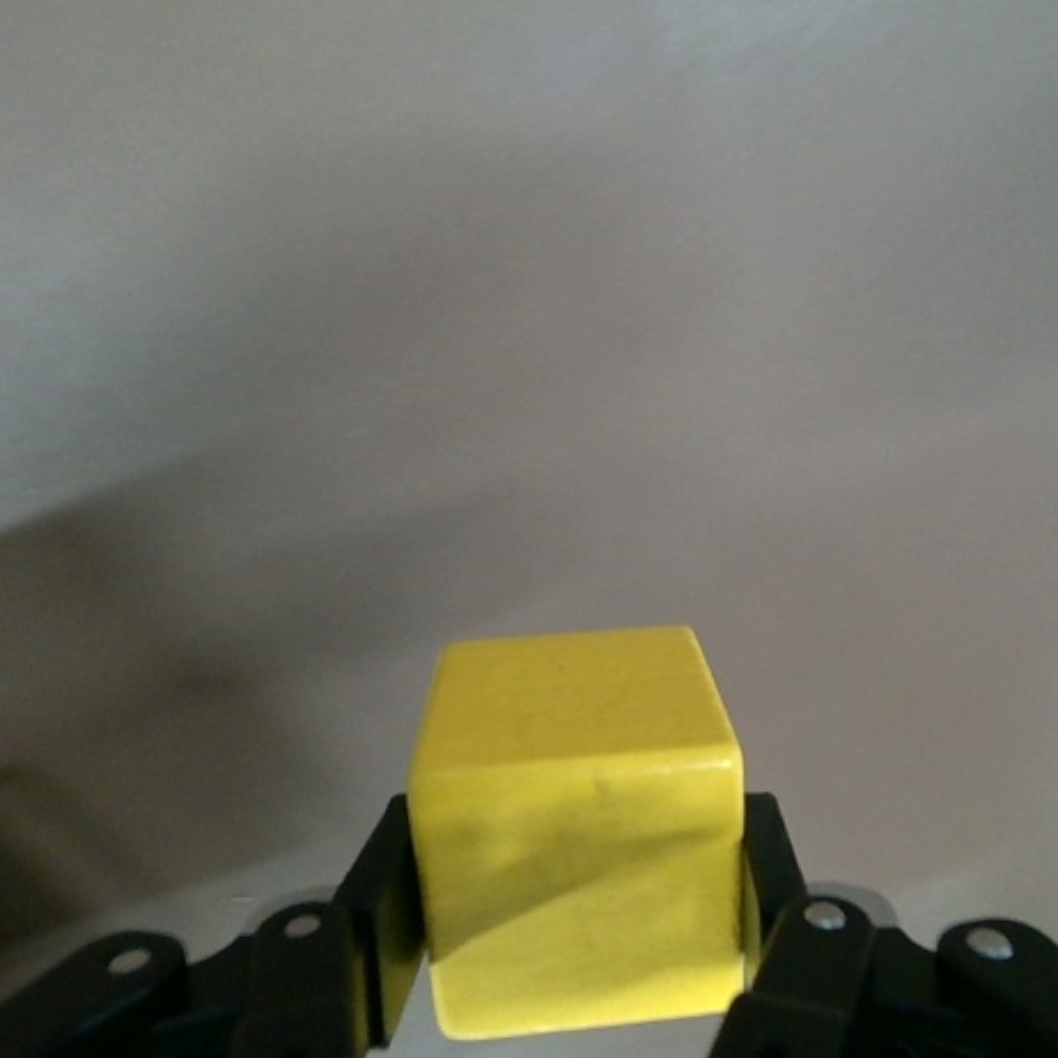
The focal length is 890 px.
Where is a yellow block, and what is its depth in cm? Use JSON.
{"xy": [574, 781], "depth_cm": 13.6}
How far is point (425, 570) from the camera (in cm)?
36.5
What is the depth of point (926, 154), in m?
0.313
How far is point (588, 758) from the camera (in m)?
0.138
